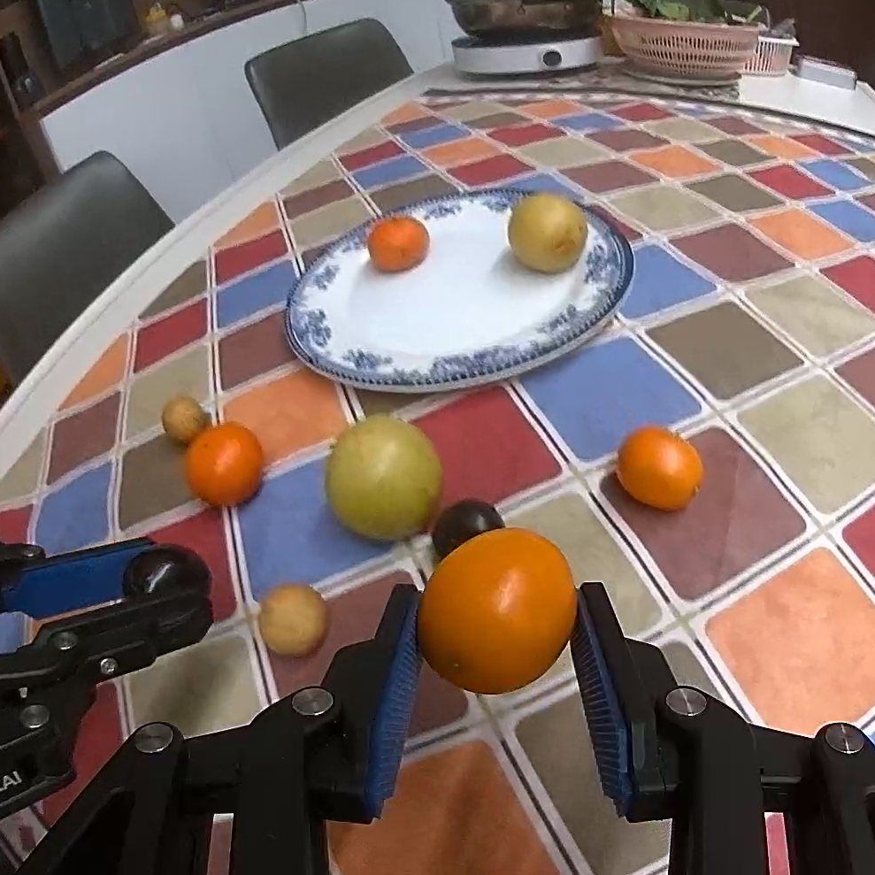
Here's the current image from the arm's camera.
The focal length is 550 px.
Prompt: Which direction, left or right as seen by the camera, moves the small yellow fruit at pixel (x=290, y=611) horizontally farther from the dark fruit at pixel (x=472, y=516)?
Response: left

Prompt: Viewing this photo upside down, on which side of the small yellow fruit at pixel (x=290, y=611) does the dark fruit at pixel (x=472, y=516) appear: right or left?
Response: left

